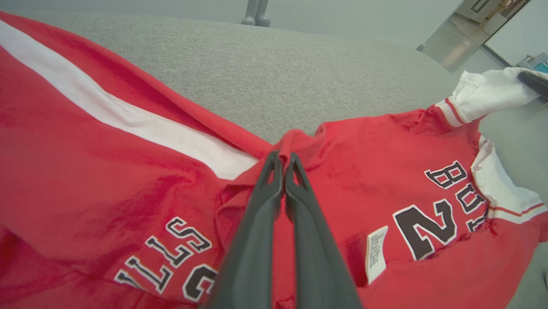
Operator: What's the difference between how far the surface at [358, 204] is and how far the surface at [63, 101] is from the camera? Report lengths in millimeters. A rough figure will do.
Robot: 47mm
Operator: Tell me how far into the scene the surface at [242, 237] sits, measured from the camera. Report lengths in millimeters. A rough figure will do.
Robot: 62mm
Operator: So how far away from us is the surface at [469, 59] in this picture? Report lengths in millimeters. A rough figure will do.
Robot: 2256mm
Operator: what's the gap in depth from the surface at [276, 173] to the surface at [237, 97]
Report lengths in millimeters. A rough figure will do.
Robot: 107mm
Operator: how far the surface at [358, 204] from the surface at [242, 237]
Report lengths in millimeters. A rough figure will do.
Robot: 137mm
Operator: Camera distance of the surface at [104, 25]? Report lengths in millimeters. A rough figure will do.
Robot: 207mm
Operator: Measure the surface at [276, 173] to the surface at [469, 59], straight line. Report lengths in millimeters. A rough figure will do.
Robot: 3268mm
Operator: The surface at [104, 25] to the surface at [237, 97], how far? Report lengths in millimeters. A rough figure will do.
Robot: 164mm
